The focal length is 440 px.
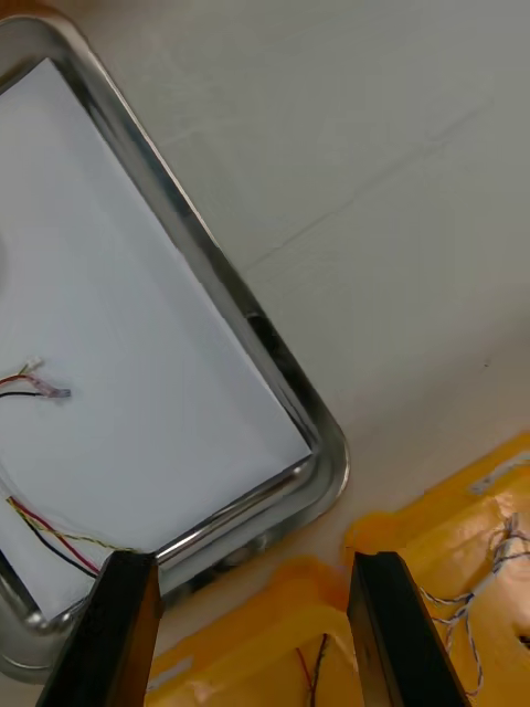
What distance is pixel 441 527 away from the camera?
22.3 centimetres

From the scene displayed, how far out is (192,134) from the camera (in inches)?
10.87

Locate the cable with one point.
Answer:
(45,387)

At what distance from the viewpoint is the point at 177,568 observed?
0.27m

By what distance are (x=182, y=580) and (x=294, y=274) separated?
201 millimetres

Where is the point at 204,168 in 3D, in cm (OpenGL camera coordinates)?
(-3.2, 11.8, -27.7)

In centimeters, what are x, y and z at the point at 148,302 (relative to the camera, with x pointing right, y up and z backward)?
(-6.9, 3.3, -28.0)

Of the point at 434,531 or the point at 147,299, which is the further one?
the point at 147,299

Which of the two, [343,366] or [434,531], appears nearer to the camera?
[434,531]

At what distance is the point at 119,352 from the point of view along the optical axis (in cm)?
28.1

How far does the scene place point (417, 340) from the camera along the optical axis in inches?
11.21

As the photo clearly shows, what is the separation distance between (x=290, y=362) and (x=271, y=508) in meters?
0.10

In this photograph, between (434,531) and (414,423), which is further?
(414,423)

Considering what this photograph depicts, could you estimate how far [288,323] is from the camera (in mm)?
283

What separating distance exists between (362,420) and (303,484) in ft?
0.19

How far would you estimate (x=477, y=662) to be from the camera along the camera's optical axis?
0.960ft

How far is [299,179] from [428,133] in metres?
0.09

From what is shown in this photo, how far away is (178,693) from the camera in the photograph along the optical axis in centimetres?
22.7
